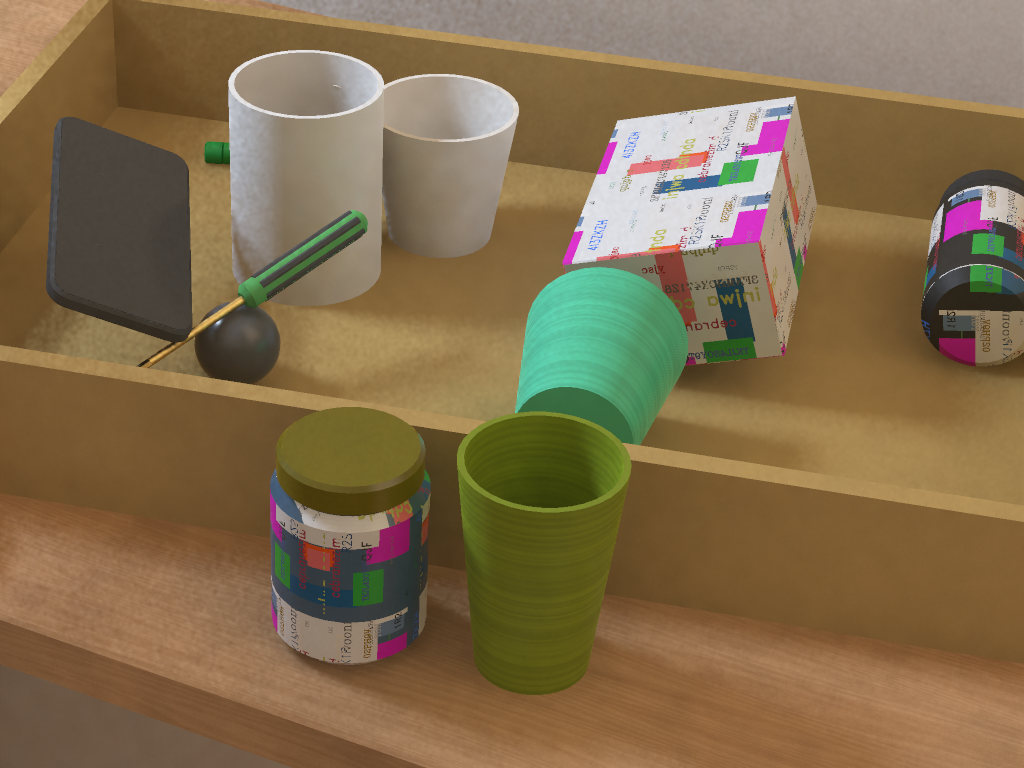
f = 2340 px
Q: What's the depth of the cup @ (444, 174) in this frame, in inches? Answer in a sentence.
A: The depth is 49.4 inches.
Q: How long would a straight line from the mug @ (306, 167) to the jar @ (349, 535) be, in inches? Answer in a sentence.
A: My estimate is 11.7 inches.
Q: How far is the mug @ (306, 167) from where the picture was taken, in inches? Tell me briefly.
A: Looks like 47.2 inches.
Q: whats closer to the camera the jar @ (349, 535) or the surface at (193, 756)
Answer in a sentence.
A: The jar @ (349, 535) is nearer the lens.
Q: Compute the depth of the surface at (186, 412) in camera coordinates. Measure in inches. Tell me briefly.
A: Somewhere near 41.3 inches.
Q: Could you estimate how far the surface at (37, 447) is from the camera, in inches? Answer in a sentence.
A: I'd say 42.5 inches.
